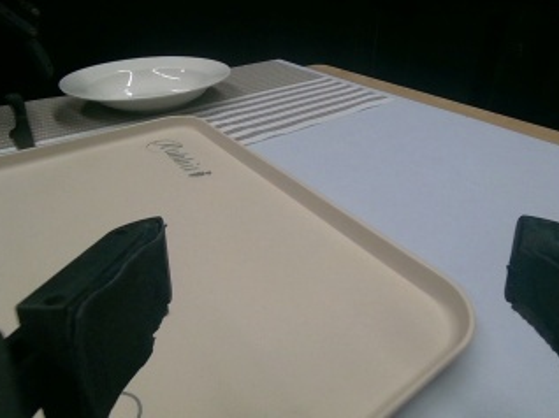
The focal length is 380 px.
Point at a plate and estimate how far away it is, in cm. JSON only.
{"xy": [139, 85], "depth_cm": 54.5}
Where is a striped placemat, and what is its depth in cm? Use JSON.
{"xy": [276, 97], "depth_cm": 52.8}
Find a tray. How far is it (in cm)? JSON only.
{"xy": [315, 325], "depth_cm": 20.4}
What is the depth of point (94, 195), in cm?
31.2
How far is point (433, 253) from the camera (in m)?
0.259
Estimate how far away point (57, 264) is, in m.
0.243
